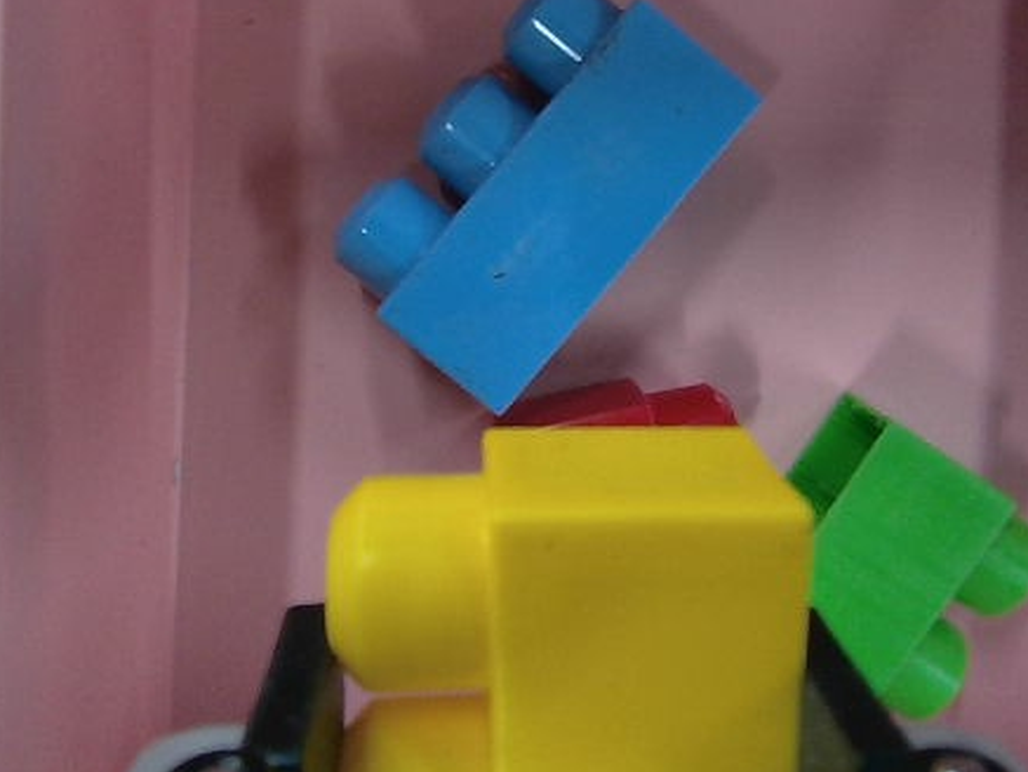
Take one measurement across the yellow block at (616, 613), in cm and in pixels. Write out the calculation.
Actual span: about 5.6 cm
Edge pixels: (325, 613), (805, 613)
Apparent span = 805 - 325 = 480 px
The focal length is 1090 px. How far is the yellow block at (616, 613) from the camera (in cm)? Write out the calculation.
Depth = focal length * actual span / apparent span = 1090 * 5.6 / 480 = 12.7 cm
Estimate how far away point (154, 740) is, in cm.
28.2
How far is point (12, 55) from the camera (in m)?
0.183
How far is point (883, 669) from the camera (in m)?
0.257
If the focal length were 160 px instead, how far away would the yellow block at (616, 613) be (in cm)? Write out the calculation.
Depth = focal length * actual span / apparent span = 160 * 5.6 / 480 = 1.9 cm
